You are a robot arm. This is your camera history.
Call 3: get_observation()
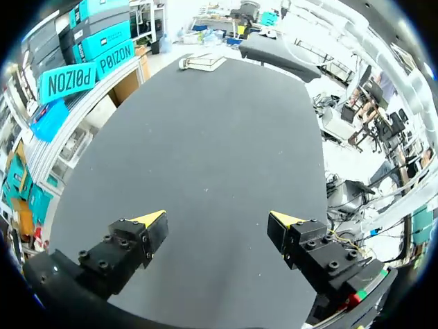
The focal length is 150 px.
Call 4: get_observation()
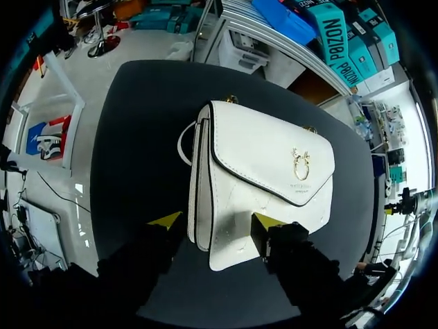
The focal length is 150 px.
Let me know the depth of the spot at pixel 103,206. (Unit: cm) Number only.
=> 12.1
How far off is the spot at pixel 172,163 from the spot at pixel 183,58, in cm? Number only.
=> 115.5
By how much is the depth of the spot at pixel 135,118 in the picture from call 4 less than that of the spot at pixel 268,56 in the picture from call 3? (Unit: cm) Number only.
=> 68.9
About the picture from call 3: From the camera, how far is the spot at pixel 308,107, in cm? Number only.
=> 48.4
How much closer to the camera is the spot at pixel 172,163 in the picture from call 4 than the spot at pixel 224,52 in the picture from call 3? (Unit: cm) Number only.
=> 256.0
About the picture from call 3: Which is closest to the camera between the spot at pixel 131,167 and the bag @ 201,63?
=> spot at pixel 131,167
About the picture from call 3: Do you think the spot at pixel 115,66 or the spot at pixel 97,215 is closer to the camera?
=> spot at pixel 97,215
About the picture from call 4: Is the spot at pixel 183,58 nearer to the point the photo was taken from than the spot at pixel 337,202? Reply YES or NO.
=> NO
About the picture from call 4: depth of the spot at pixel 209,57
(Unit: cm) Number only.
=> 51.7
